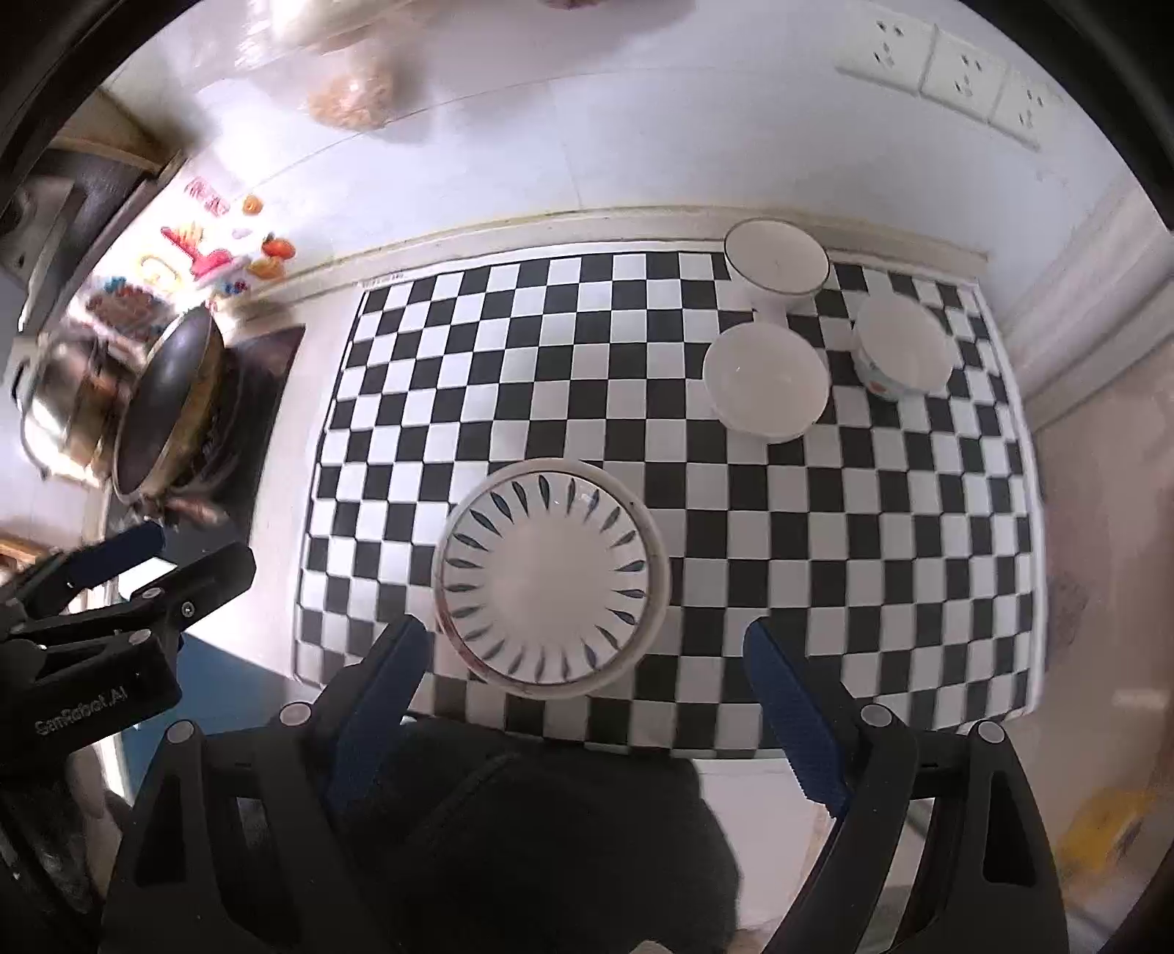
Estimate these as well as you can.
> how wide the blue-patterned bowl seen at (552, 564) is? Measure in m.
0.221 m
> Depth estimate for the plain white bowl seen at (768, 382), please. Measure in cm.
41.1 cm
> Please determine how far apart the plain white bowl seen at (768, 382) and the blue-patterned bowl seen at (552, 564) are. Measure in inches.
10.9 in
